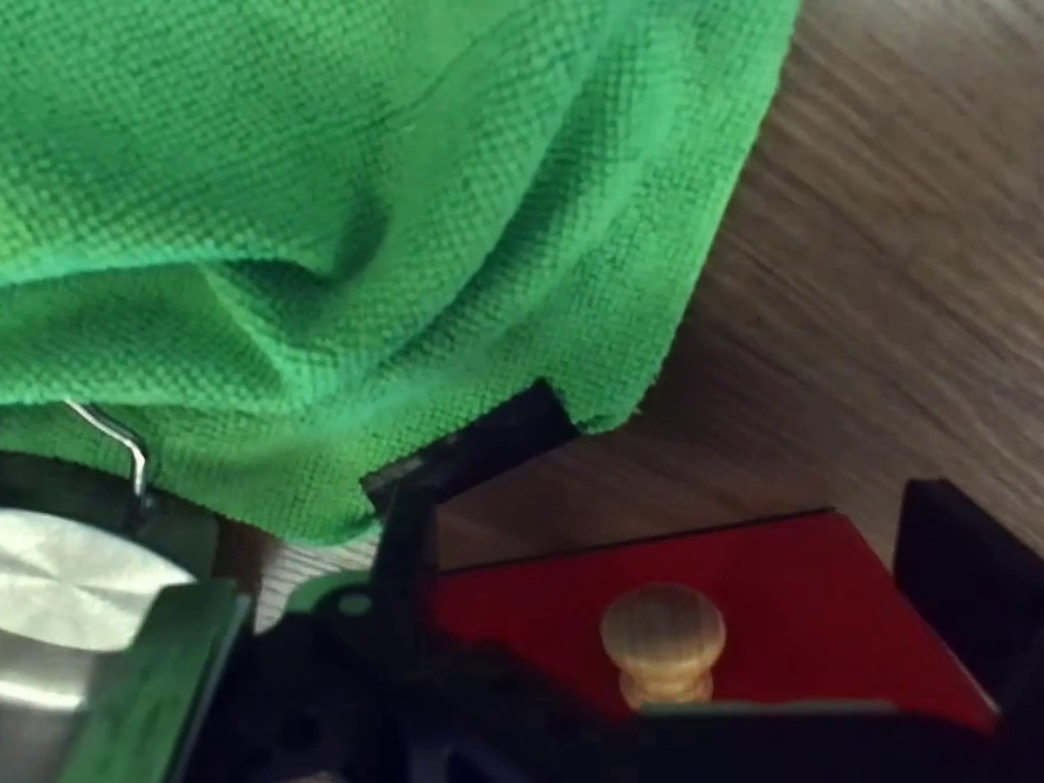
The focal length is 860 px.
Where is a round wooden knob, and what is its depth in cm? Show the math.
Pixel: (663, 621)
Endpoints: (606, 651), (724, 636)
Span in pixels = √((724 − 606)² + (651 − 636)²) = 119 px
True span ≈ 2.2 cm
Distance = focal length × true span / span in pixels = 860 × 2.2 / 119 = 15.9 cm
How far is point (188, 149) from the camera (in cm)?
13.8
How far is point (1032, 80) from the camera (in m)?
0.16
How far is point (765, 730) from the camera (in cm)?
9.3
